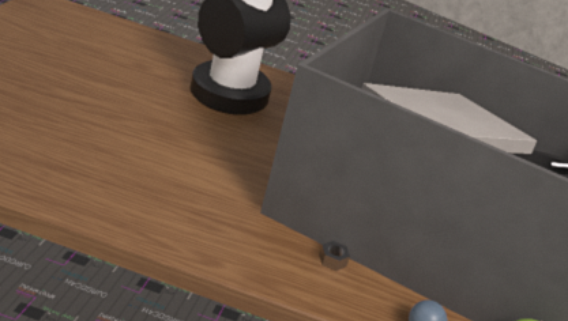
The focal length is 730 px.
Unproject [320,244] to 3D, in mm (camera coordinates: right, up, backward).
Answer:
(47, -106, -938)

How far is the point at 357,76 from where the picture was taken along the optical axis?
1076 millimetres

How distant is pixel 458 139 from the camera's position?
31.13 inches

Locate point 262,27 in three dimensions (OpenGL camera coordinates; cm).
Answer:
(-3.3, 20.2, -110.3)

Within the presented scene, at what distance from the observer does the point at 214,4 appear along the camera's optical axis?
1.097 m

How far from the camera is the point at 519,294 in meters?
0.832

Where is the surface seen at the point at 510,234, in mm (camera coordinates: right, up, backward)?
(251, -82, -808)

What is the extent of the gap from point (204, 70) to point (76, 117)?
0.754 feet

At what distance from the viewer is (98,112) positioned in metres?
1.085

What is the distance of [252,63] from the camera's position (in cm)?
115.0

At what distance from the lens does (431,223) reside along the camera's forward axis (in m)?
0.850

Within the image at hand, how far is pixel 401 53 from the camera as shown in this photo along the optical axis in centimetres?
109.7

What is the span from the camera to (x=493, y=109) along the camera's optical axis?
1.064 meters
